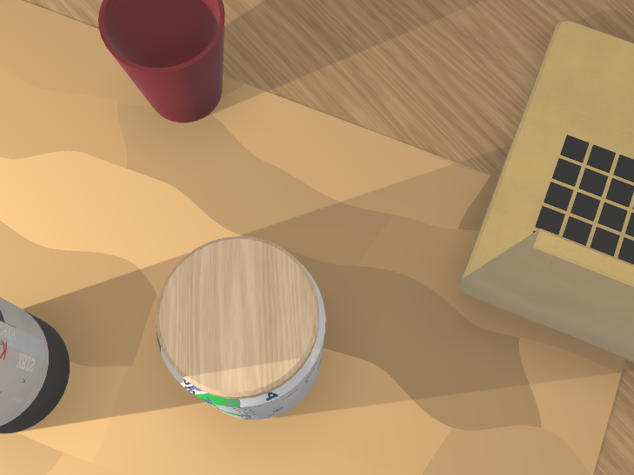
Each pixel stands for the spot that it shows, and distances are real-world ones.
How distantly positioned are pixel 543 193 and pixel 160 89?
10.31 inches

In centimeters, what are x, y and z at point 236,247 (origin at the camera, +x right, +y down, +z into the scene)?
(-4.0, 0.5, 35.5)

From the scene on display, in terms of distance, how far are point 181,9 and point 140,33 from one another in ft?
0.106

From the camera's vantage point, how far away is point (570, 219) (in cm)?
48.6

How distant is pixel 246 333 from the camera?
1.124ft

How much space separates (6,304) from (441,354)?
0.264m

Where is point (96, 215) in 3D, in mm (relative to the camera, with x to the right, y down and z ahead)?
(-150, -15, 496)

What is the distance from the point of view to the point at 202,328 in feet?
1.126

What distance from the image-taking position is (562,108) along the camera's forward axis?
0.512 meters

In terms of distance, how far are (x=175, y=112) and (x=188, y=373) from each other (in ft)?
0.728

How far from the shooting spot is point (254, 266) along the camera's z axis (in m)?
0.353

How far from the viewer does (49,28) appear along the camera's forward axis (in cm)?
54.0

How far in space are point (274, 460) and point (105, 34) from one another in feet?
0.918

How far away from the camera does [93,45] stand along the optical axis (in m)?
0.536

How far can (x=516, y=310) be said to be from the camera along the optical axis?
0.457 m

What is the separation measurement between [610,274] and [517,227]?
21.5cm

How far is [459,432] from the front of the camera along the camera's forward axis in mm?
456

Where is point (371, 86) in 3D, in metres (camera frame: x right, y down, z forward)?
(0.040, -0.110, 0.529)
